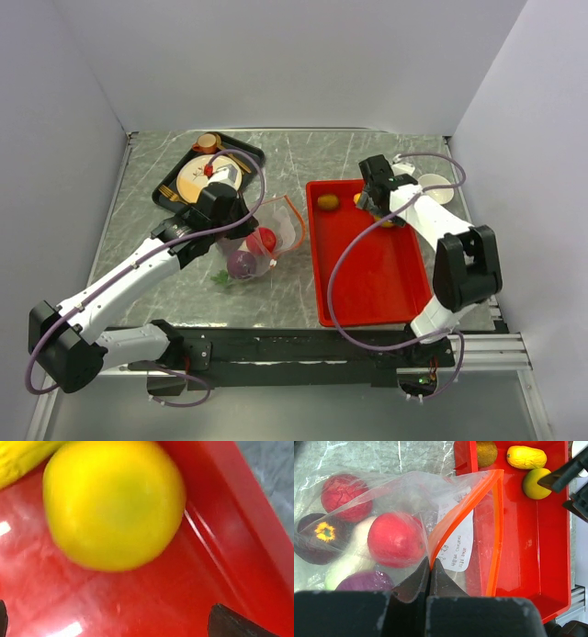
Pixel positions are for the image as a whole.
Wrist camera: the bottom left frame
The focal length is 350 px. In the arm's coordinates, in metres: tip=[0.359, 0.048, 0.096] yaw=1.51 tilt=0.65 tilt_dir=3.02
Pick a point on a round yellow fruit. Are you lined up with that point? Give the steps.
Round yellow fruit: pixel (113, 496)
Where the gripper would land, going straight down: (105, 568)
Gap right in the image ≈ 0.005 m
Gap up in the image ≈ 0.047 m
Image right, in the arm's axes = (cos(yaw), sin(yaw)) = (cos(1.51), sin(1.51)) = (0.061, 0.998)
Image up, in the arm's axes = (-sin(yaw), cos(yaw)) = (-0.998, 0.061)
Move = gap right * image right + gap up * image up = 0.005 * (0.061, 0.998) + 0.047 * (-0.998, 0.061) = (-0.047, 0.008) m
Goal = tip + move = (0.359, 0.048) + (-0.047, 0.008) = (0.312, 0.056) m
Length of the move = sqrt((-0.047)^2 + 0.008^2) = 0.048 m
Lined up (within 0.02 m)? 0.048 >= 0.02, so no
